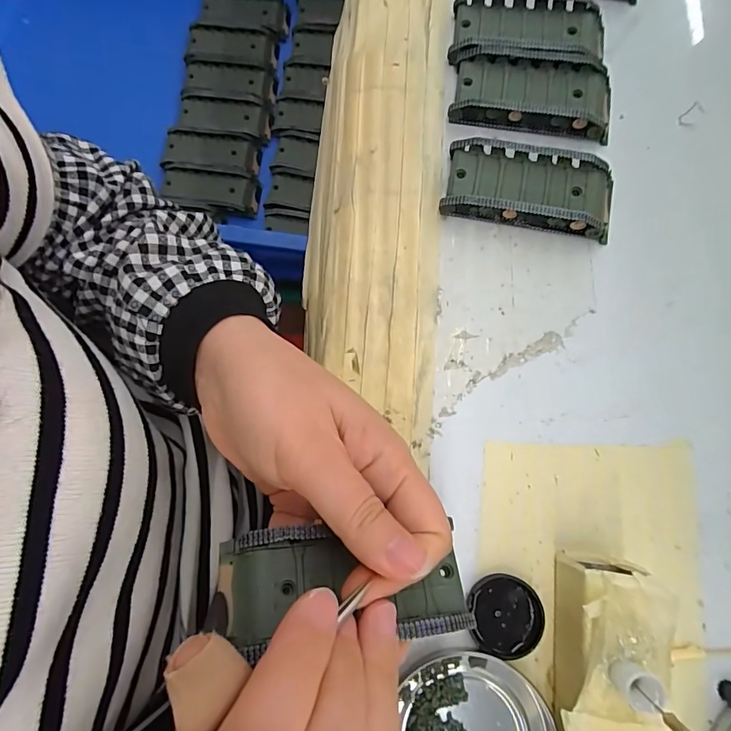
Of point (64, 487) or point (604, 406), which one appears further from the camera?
point (604, 406)

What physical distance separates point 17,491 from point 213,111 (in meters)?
0.452

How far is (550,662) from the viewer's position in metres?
0.212

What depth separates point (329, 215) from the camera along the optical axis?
0.861 ft

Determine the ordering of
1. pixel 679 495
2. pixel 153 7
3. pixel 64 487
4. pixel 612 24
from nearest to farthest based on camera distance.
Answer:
pixel 64 487 → pixel 679 495 → pixel 612 24 → pixel 153 7

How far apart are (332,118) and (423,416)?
0.645 ft

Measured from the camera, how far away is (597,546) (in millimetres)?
223

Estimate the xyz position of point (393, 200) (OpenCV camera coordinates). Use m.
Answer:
(0.016, -0.096, 0.258)

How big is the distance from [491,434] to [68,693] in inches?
8.31

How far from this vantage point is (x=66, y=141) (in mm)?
268

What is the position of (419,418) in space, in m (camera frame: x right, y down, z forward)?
(0.029, 0.028, 0.239)

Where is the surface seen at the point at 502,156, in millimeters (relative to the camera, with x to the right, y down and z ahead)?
(80, -122, 258)

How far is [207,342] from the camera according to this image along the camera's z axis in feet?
0.625

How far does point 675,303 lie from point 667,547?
0.132 m

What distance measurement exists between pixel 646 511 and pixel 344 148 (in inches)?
10.40

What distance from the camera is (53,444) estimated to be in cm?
16.4

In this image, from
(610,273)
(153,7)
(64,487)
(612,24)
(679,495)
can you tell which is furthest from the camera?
(153,7)

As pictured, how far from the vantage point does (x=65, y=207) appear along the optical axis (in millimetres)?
247

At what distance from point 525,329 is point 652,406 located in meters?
0.078

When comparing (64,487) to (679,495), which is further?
(679,495)

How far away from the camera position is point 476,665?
0.691 ft

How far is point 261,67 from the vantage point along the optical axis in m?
0.484
